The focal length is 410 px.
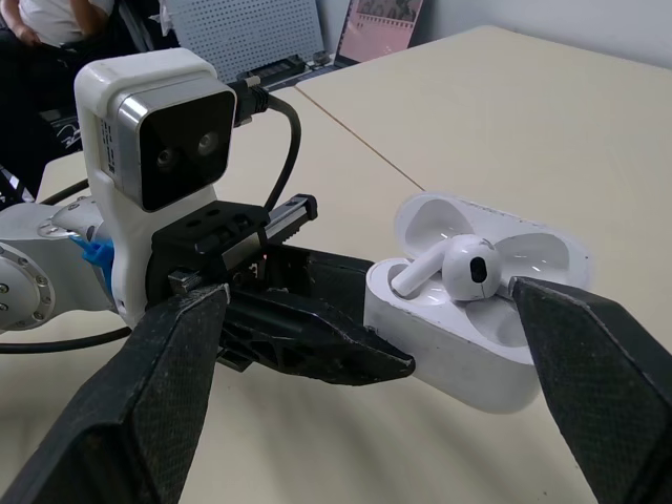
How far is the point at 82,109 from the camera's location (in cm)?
12.1

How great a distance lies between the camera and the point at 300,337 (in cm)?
11.6

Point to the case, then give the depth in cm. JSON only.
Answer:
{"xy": [462, 310], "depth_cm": 10.5}

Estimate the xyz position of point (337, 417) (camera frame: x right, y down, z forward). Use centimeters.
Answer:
(0.0, 9.8, 24.6)

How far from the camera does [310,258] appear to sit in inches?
6.21

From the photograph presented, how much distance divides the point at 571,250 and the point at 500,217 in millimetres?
20

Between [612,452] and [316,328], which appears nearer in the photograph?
[612,452]

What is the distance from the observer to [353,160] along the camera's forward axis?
48.8cm

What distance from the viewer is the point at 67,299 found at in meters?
0.21

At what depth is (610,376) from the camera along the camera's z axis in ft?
0.22

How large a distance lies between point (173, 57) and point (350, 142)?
404 millimetres

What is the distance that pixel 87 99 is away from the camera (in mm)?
116

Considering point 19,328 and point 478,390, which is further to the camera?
point 19,328

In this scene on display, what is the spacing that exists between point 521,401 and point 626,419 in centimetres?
4.0

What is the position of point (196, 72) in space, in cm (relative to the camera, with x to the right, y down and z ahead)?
(-4.6, -6.0, 13.5)

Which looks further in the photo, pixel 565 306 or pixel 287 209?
pixel 287 209

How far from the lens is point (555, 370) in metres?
0.08

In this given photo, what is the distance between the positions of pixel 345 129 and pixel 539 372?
0.51 metres
